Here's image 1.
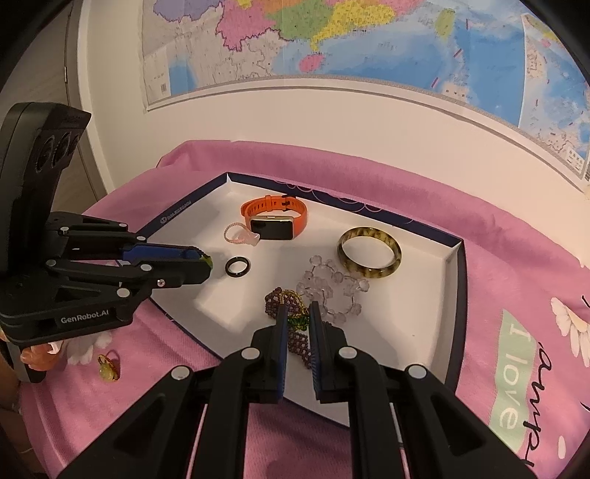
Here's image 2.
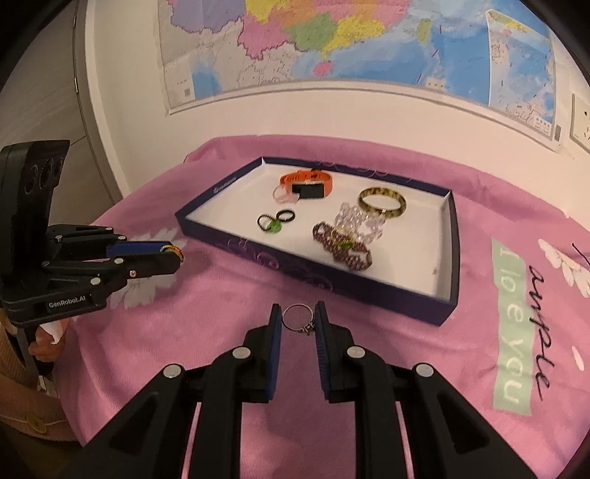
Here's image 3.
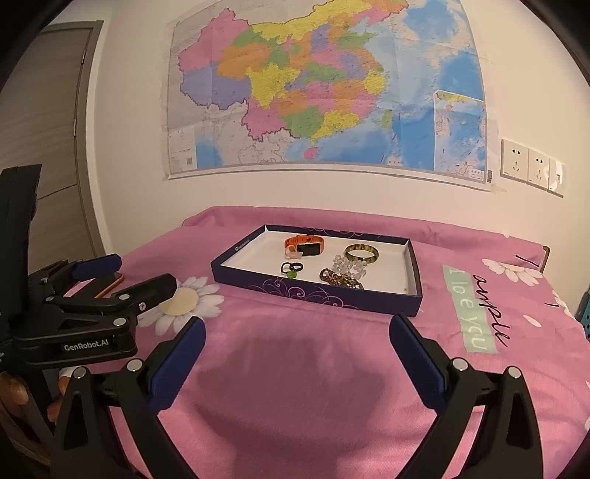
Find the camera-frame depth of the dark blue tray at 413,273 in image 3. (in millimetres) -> ~305 millimeters
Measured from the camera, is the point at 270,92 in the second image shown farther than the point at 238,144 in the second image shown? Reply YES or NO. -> NO
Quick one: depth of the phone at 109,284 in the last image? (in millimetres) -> ~309 millimeters
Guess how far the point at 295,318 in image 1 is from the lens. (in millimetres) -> ~131 millimeters
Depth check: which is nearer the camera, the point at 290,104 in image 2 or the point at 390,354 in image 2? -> the point at 390,354 in image 2
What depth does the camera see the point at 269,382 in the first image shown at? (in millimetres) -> ~70 millimeters
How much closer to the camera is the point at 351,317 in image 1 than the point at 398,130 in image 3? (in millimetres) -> 229 millimeters
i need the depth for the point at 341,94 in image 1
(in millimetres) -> ~238 millimeters
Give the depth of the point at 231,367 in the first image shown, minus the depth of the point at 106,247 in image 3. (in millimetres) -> -942 millimeters
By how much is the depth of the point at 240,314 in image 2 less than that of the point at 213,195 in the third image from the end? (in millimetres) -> 103 millimeters
